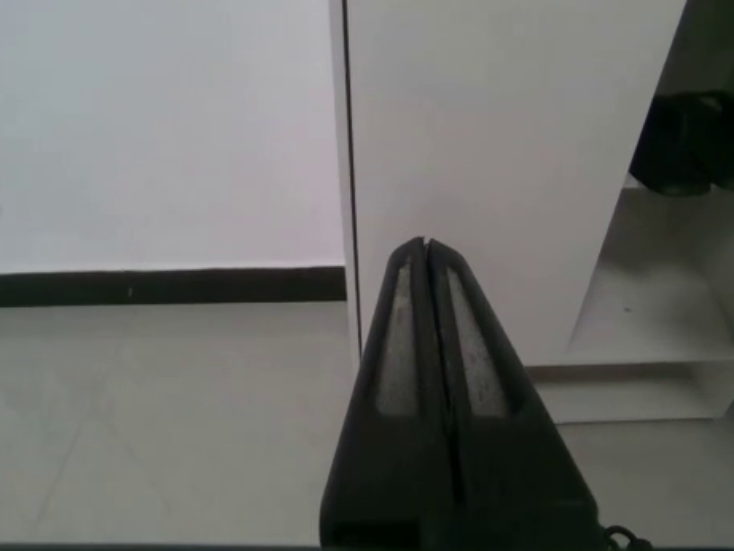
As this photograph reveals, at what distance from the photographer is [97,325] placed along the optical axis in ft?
2.800

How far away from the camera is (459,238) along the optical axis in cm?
48.4

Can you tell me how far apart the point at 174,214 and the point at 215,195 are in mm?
74

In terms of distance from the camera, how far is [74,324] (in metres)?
0.858

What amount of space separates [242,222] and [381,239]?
1.251 ft

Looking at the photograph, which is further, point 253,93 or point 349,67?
point 253,93

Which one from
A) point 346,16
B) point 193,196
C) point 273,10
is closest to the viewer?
point 346,16

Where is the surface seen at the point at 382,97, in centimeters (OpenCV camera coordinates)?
(1.2, -13.3, 39.2)

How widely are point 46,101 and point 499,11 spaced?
1.957 feet

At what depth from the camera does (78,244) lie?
82.0cm

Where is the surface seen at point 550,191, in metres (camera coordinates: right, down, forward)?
(0.162, -0.074, 0.459)

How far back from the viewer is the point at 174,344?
82.1 cm

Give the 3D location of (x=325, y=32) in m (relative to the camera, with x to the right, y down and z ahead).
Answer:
(-0.049, -0.290, 0.626)

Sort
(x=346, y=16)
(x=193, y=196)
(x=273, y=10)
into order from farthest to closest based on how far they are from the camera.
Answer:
(x=193, y=196), (x=273, y=10), (x=346, y=16)

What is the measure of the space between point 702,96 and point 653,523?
1.683 ft

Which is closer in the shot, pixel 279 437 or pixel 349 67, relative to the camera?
pixel 349 67

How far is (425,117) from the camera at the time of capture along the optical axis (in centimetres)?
40.6

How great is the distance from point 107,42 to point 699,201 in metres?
0.802

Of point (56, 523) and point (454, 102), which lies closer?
point (454, 102)

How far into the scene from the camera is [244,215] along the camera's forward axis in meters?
0.789

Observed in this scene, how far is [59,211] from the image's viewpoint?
2.568 feet

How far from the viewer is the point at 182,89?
2.201 feet

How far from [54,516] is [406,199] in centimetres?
57.3
